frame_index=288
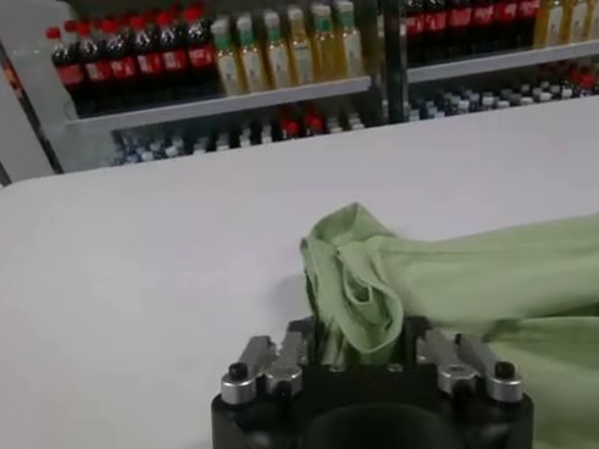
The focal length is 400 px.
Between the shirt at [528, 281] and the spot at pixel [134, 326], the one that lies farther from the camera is the spot at pixel [134, 326].
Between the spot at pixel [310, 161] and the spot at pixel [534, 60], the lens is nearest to the spot at pixel [310, 161].
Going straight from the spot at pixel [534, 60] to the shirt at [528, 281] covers 1244 millimeters.
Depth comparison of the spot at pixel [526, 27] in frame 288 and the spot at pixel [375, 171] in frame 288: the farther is the spot at pixel [526, 27] in frame 288.
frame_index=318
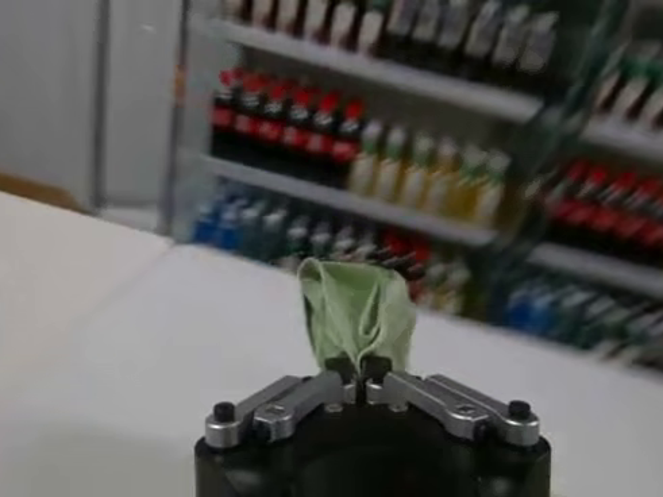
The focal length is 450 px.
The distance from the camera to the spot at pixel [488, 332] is 591 millimeters.
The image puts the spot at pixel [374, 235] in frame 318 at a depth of 1446 millimeters.
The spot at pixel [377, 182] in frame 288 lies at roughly 409 millimeters from the camera.
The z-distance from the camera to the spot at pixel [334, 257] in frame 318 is 1355 millimeters.
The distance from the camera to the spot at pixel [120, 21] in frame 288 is 1201 millimeters.
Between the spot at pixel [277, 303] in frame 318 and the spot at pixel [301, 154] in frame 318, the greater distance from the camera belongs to the spot at pixel [301, 154] in frame 318.
